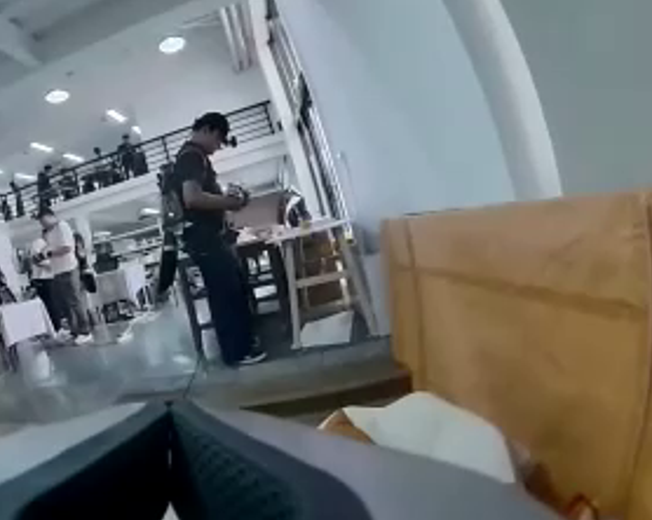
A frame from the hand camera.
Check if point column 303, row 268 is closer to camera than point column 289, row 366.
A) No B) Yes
A)
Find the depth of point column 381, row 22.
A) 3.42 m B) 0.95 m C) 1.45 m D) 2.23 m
C)
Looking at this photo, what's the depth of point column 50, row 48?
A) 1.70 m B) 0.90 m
A)
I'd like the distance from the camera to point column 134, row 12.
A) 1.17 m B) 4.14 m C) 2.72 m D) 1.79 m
D)
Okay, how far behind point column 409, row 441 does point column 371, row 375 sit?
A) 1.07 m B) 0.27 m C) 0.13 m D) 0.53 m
A)
